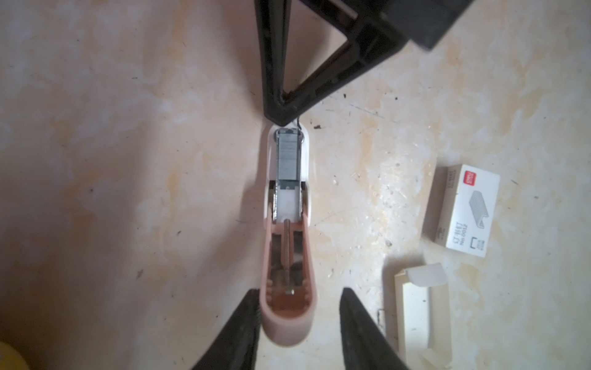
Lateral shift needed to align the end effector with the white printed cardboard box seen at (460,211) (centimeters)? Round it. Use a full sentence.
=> For the fingers to line up with the white printed cardboard box seen at (460,211), the hand should shift 11 centimeters right.
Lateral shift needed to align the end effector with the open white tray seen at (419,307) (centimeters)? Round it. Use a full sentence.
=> For the fingers to line up with the open white tray seen at (419,307), the hand should shift 9 centimeters right.
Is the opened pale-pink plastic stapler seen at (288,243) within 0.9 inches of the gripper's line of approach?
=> Yes.
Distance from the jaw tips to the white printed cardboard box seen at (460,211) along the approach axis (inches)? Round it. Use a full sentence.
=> The approach depth from the fingertips to the white printed cardboard box seen at (460,211) is about 2 inches.
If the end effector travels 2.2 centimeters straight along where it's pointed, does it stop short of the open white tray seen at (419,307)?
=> Yes.
